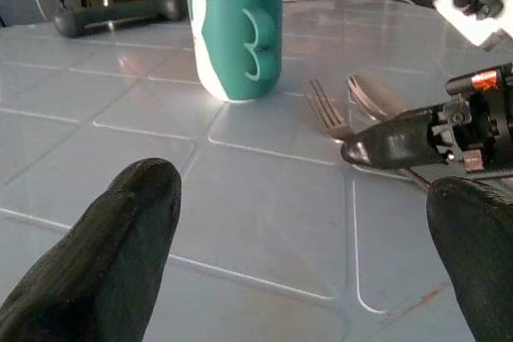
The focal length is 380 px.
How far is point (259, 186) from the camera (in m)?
0.24
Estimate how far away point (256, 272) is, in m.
0.18
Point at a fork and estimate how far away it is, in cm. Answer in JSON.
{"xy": [335, 125], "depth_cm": 30.5}
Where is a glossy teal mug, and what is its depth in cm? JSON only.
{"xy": [234, 14], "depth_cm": 29.5}
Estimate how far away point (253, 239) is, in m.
0.20
